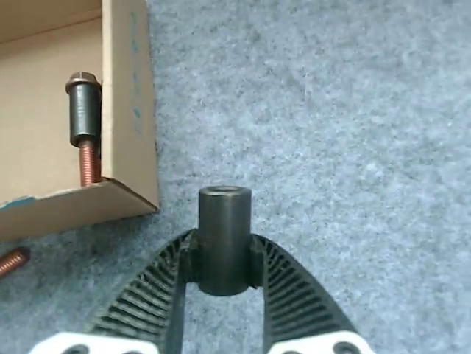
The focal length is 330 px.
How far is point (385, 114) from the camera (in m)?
0.18
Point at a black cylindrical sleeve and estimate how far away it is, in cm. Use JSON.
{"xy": [224, 239], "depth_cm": 10.8}
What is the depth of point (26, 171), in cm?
20.0
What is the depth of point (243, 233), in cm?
11.1
